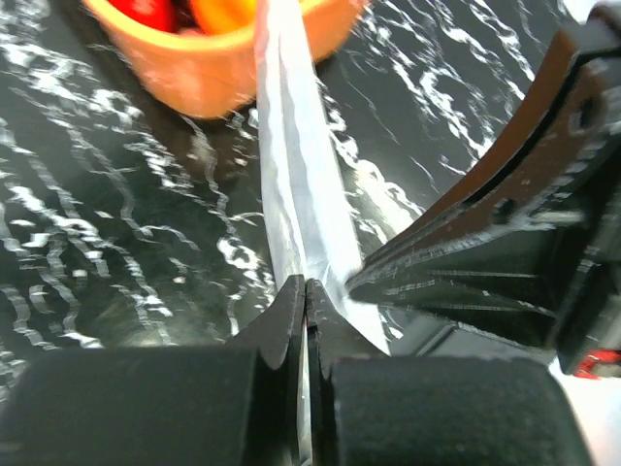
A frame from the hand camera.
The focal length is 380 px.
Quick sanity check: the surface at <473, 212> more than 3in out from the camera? Yes.
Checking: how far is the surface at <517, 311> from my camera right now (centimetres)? About 14.1cm.
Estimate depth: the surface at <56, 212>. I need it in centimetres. About 35.3cm.
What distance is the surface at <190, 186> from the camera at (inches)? About 15.1in.
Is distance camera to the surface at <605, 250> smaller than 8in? Yes.
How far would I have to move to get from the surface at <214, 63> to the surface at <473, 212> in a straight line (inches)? About 8.3in.
